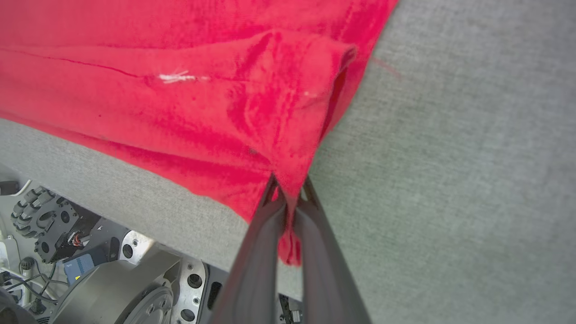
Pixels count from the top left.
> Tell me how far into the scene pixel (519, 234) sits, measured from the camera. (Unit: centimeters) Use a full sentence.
From the viewpoint of this photo, pixel (519, 234) is 9.4 cm away.
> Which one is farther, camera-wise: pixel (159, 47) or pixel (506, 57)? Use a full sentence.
Of pixel (159, 47) and pixel (506, 57), the one farther from the camera is pixel (159, 47).
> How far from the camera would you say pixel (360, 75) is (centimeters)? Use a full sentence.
The distance from the camera to pixel (360, 75) is 9.4 cm.
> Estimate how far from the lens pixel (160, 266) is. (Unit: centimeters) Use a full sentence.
From the viewpoint of this photo, pixel (160, 266) is 34.1 cm away.
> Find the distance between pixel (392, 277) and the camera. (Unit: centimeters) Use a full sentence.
Pixel (392, 277) sits 11.4 cm from the camera.
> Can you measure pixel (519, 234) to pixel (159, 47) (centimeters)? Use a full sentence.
Pixel (159, 47) lies at a distance from pixel (519, 234) of about 19.4 cm.
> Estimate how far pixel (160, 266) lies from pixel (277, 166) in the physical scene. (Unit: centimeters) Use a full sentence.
Going straight from pixel (277, 166) to pixel (160, 266) covers 35.5 cm.
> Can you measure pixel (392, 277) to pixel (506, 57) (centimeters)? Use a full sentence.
In the real scene, pixel (392, 277) and pixel (506, 57) are separated by 11.2 cm, point to point.
